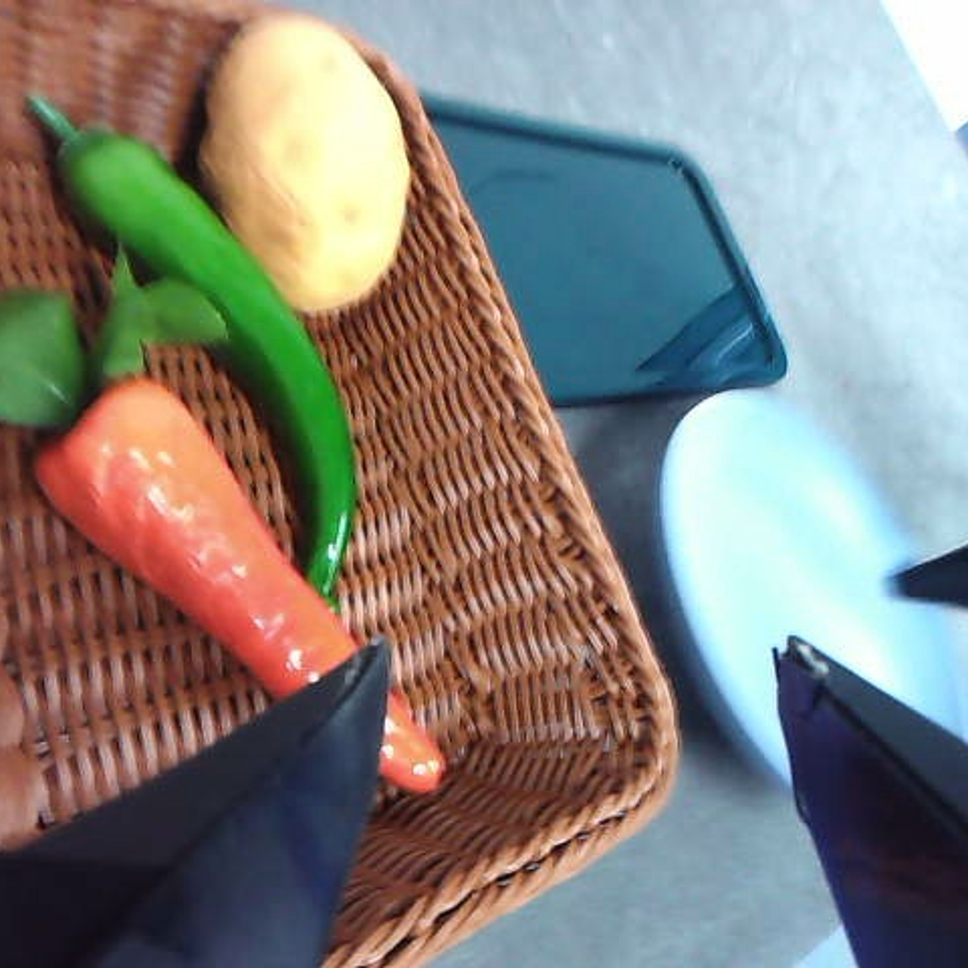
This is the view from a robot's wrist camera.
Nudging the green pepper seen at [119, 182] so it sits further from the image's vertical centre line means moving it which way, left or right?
left

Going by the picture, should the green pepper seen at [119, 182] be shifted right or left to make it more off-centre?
left

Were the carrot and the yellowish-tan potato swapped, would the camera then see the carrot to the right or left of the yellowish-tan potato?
right

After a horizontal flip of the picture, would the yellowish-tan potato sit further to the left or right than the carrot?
left

